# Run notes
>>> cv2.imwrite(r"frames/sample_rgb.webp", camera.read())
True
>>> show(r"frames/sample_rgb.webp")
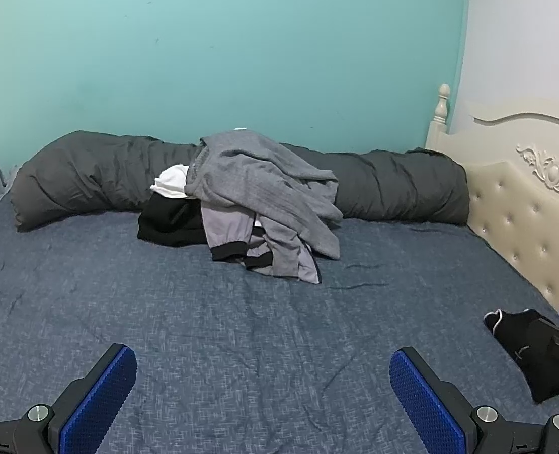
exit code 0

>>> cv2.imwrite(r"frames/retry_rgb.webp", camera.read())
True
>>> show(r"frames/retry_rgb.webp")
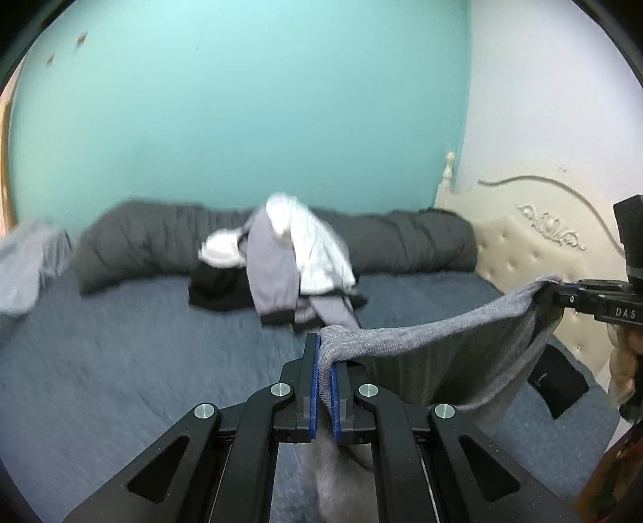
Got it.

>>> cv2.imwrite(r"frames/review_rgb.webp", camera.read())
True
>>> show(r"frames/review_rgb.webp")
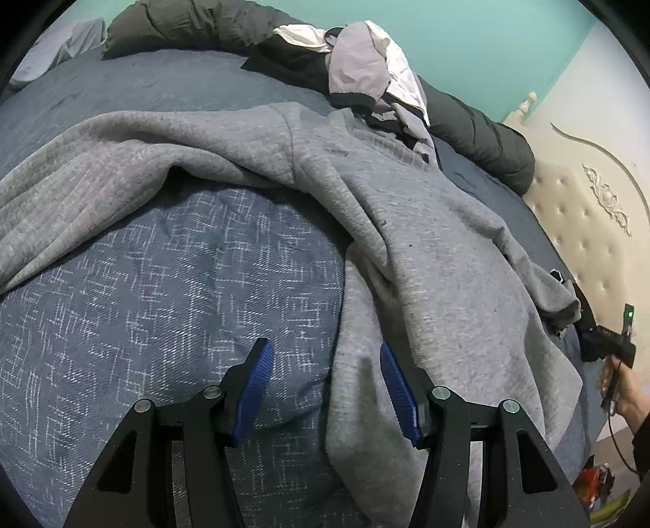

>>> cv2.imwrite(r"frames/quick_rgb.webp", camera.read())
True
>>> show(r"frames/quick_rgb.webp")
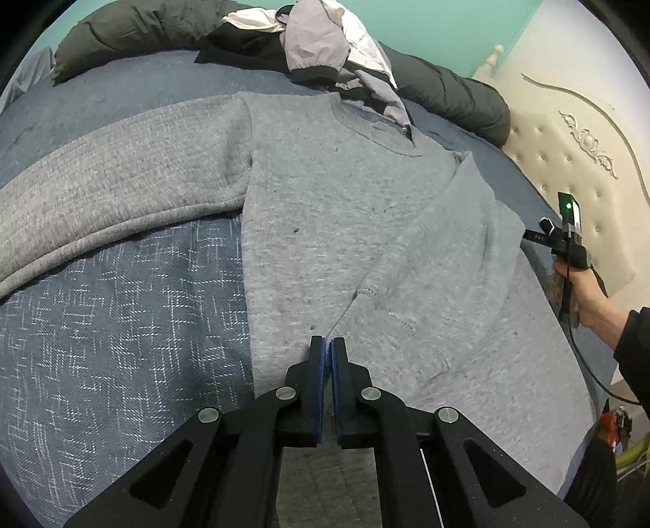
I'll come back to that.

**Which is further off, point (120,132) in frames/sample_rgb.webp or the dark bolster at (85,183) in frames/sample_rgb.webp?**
Point (120,132) in frames/sample_rgb.webp.

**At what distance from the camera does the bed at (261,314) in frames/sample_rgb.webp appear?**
66.4 centimeters.

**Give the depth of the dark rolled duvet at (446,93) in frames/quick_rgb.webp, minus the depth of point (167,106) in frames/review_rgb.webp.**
45.0 centimeters.

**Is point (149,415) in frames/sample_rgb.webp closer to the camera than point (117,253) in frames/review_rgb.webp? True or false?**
False.

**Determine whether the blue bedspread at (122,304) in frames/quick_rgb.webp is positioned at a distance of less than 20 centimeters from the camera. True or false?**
True.

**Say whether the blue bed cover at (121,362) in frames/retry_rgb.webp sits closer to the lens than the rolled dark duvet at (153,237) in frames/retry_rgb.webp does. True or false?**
True.

